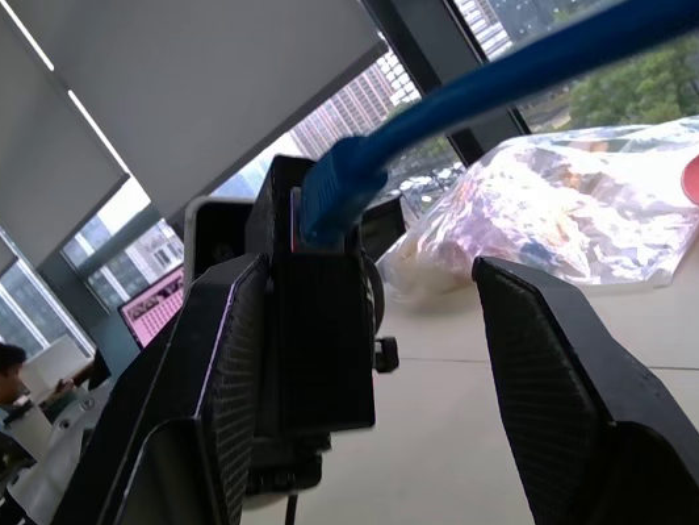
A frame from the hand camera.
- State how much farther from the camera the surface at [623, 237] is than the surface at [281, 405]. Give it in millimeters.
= 367
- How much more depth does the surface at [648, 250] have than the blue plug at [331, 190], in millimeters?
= 351
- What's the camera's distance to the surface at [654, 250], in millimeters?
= 438
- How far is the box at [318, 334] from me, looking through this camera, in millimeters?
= 108
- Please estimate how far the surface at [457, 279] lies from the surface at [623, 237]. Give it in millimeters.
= 172
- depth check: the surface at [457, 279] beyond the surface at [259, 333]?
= yes
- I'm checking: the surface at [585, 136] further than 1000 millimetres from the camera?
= no
